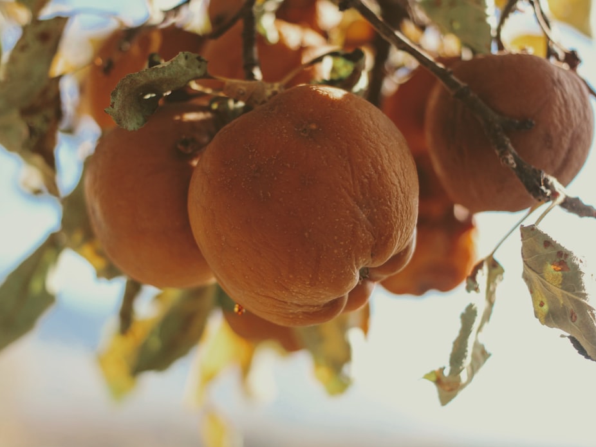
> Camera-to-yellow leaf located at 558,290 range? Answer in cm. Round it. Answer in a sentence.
The yellow leaf located at 558,290 lies at roughly 30 centimetres from the camera.
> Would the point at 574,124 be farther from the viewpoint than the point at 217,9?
no
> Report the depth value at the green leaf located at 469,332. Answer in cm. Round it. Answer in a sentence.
From the lens, the green leaf located at 469,332 is about 32 centimetres away.
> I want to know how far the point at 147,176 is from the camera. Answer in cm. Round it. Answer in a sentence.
The camera sees the point at 147,176 at a depth of 33 centimetres.
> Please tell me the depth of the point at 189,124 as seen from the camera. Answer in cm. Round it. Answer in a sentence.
The photo places the point at 189,124 at a depth of 34 centimetres.
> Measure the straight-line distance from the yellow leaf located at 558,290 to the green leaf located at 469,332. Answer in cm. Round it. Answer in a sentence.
The vector from the yellow leaf located at 558,290 to the green leaf located at 469,332 has a length of 4 centimetres.
